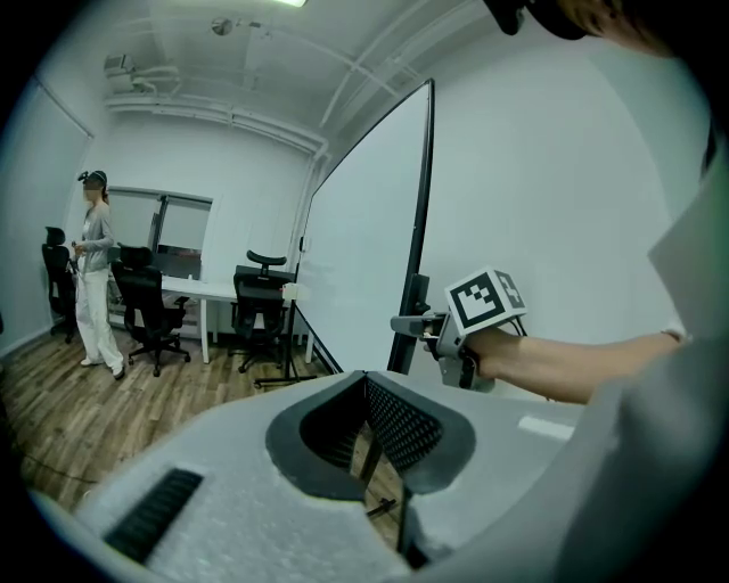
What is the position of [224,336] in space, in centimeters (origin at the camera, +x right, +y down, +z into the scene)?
(-184.1, 62.8, 185.0)

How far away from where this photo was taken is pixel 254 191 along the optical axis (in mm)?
1857

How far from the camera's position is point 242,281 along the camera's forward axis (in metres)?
1.325

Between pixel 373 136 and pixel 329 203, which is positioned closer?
pixel 373 136

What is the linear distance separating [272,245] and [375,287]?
86.62 inches

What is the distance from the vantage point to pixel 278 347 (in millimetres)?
1992

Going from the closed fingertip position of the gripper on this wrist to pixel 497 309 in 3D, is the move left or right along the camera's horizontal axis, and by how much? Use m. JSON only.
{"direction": "right", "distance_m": 0.134}

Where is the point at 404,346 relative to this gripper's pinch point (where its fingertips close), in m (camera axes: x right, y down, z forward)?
(0.067, 0.057, 0.204)

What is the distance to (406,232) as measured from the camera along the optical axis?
329 mm

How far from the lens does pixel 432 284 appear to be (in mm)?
943

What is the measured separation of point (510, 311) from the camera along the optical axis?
0.484 feet

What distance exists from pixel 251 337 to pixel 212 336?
959 mm

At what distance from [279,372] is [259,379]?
1.011 feet

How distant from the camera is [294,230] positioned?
2203 mm

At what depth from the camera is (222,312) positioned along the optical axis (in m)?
1.795

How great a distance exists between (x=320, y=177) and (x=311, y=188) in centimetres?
25.0

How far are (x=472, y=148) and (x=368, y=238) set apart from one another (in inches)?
39.38

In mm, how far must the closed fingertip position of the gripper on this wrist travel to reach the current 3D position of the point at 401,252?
266

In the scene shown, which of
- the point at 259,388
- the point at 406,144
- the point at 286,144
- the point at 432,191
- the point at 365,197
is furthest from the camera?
the point at 286,144

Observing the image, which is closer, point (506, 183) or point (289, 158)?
point (506, 183)

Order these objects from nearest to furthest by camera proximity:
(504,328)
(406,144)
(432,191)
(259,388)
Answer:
1. (406,144)
2. (504,328)
3. (432,191)
4. (259,388)

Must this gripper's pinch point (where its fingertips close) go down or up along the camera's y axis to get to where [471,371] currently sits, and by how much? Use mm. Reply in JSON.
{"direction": "down", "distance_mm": 55}

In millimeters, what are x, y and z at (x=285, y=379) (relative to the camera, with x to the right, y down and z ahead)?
(-719, 821, 1362)

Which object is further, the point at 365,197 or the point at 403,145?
the point at 365,197

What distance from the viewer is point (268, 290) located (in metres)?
1.465

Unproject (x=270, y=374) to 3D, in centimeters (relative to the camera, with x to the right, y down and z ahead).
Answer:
(-97.2, 87.7, 153.0)

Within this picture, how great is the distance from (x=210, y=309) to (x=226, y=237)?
0.913 metres
